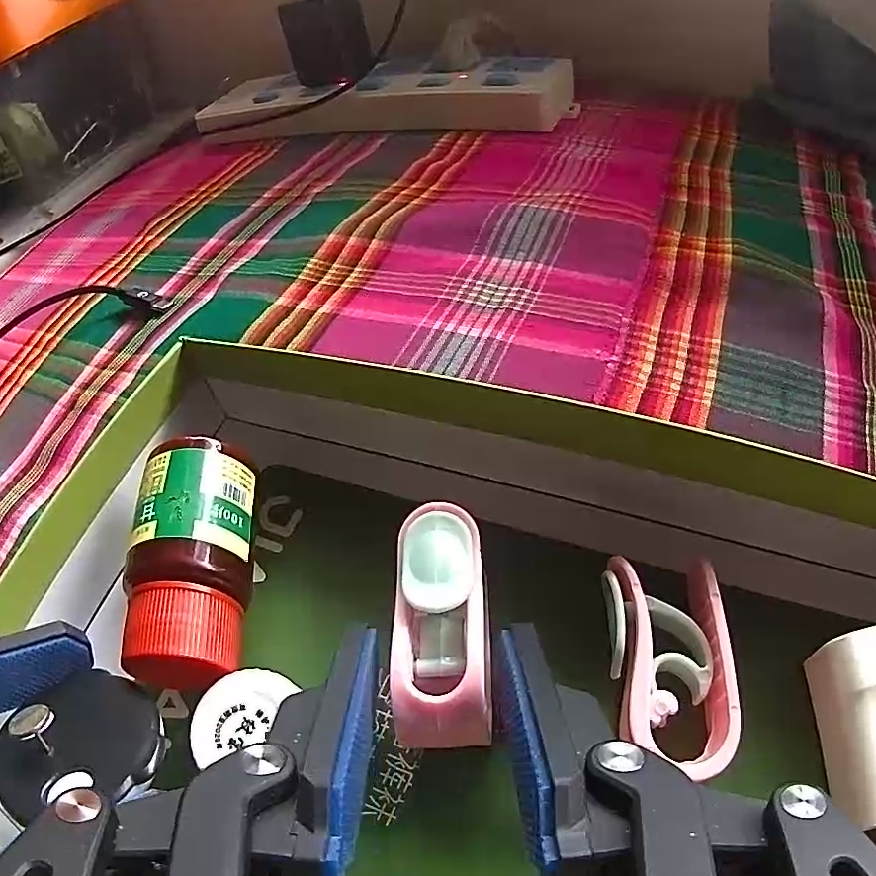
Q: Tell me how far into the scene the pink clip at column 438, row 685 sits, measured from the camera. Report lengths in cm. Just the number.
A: 10.9
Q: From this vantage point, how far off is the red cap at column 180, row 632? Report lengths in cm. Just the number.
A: 11.5
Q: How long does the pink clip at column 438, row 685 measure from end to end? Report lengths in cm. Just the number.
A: 5.0
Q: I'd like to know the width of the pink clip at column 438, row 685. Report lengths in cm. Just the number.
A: 1.8
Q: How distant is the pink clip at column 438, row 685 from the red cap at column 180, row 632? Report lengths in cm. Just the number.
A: 5.3
